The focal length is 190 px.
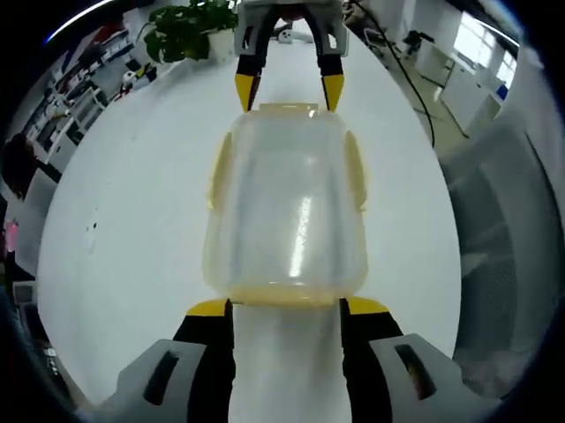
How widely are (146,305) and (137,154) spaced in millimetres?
274

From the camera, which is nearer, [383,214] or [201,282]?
[201,282]

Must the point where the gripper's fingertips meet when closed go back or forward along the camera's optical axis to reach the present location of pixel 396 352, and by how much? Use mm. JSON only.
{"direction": "back", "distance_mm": 79}

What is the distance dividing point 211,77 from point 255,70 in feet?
1.12

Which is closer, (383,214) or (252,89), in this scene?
(252,89)

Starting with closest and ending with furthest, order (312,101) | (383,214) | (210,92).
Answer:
(383,214), (312,101), (210,92)

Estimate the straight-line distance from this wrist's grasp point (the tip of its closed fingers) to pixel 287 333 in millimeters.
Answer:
71

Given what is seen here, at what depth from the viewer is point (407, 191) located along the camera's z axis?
209mm

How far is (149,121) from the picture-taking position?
0.31 m

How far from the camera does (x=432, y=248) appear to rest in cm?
17.7

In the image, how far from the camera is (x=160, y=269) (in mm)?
179

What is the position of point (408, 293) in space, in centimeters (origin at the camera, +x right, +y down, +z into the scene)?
(13.2, 8.8, 16.0)

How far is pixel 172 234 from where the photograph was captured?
0.20 meters

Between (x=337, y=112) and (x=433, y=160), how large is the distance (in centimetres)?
18.3

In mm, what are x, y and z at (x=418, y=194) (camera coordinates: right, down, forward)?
(177, -24, 207)

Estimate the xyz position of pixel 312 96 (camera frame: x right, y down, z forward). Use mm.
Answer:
(45, -212, 294)

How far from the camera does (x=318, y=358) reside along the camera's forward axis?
14.0 cm

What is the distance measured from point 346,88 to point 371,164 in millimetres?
207

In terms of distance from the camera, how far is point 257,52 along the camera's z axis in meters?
0.13

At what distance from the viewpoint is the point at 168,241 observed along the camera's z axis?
7.62 inches

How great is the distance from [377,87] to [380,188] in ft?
0.94

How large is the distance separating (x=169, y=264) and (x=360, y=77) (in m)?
0.52

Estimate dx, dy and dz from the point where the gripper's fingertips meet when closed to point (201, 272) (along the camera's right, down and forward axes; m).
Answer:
(-0.089, 0.014, 0.054)

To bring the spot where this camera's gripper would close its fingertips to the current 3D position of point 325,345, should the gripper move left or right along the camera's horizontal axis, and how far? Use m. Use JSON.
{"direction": "right", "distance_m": 0.039}

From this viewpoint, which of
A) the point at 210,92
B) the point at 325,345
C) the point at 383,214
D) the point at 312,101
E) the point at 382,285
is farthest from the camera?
the point at 210,92

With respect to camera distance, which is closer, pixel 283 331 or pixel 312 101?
pixel 283 331

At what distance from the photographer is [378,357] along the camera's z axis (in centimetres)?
4.5
